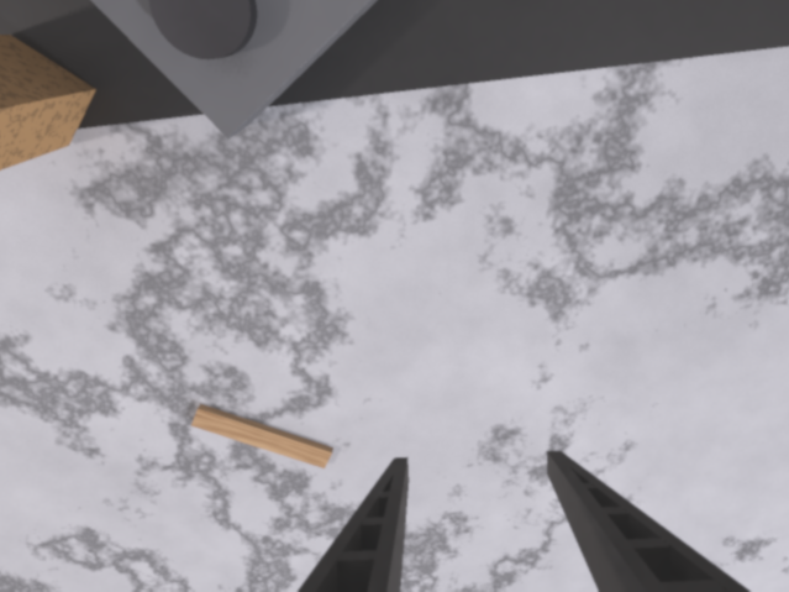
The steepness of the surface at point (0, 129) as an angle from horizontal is 90 degrees.
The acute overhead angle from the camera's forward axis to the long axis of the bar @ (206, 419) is 66 degrees.
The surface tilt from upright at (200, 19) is 90 degrees.
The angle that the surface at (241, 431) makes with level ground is 0 degrees.
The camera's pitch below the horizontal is 65 degrees.
